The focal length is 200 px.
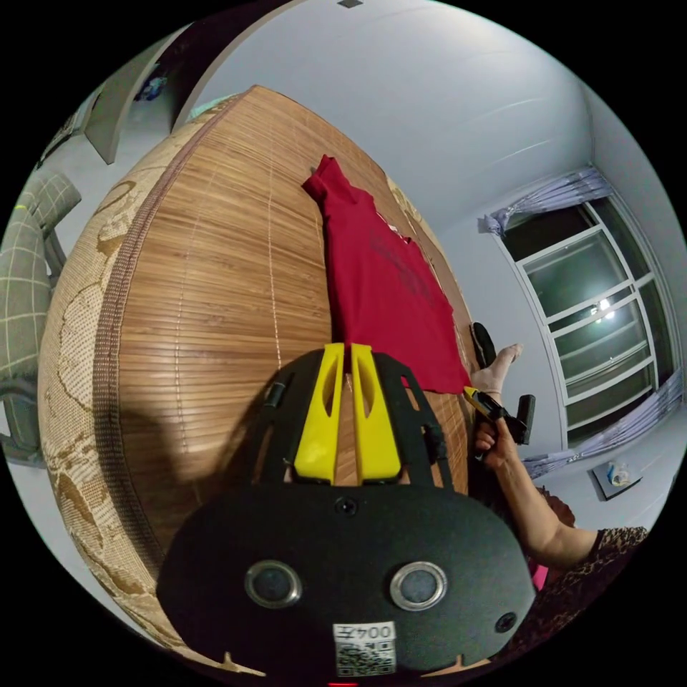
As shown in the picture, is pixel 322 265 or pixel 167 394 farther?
pixel 322 265

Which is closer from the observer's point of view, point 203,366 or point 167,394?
point 167,394

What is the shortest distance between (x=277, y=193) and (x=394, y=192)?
994 mm

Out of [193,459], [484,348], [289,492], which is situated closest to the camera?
[289,492]

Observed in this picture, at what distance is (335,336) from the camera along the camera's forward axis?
0.669 ft

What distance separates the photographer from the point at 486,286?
1.93 meters

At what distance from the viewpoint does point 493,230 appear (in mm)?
1802

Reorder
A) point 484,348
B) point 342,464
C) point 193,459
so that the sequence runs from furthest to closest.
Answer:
point 484,348 → point 342,464 → point 193,459

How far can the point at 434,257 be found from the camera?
911mm

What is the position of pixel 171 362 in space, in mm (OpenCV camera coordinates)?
(-99, 7, 89)

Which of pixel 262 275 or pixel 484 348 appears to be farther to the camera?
pixel 484 348

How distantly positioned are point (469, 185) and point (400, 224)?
1.95m

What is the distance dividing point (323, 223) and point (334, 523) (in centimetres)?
31.4

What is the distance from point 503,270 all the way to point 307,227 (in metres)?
2.54

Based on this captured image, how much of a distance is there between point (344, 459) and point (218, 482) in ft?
0.34

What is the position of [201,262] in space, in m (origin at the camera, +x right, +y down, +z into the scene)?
(-0.105, -0.064, 0.117)

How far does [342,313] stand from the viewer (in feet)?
0.67

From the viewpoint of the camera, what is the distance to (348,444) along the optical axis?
0.557 ft

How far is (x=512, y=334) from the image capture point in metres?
1.74

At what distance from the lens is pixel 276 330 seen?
0.499 feet

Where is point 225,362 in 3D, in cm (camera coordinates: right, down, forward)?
(-7.7, 0.8, 11.5)

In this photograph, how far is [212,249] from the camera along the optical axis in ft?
0.41

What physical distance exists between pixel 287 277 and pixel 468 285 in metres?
2.50
